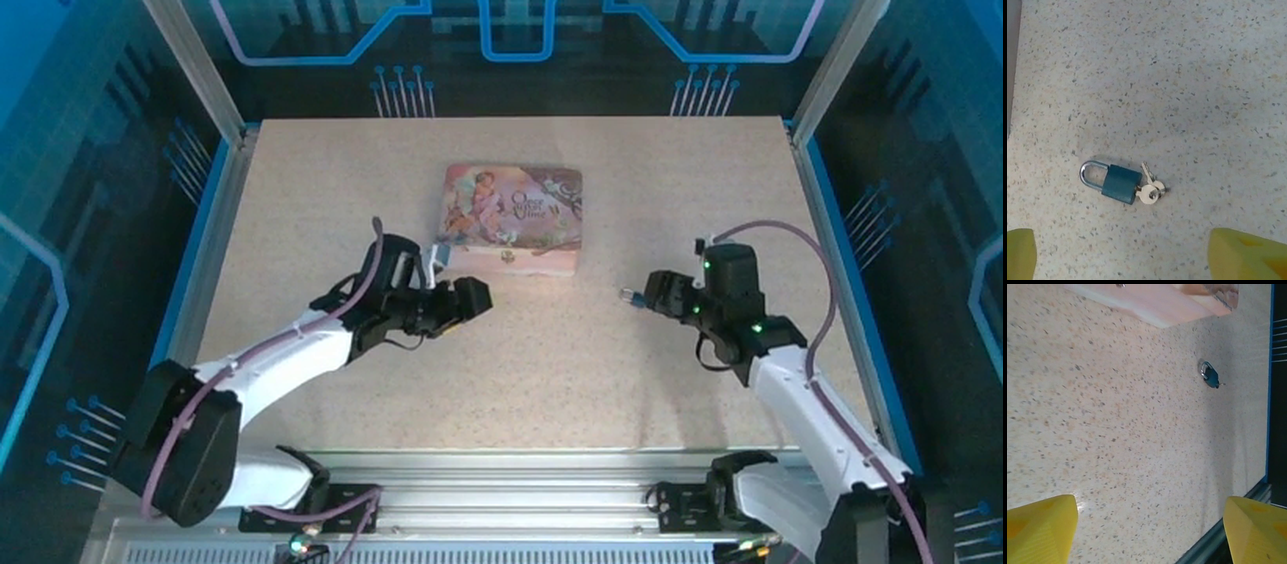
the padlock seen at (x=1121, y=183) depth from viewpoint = 21 centimeters
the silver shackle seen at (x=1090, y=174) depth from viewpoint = 23 centimeters
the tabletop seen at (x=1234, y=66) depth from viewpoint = 23 centimeters
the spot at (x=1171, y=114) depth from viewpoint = 23 centimeters
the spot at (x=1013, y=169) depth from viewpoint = 25 centimeters
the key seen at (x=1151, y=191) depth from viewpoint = 22 centimeters
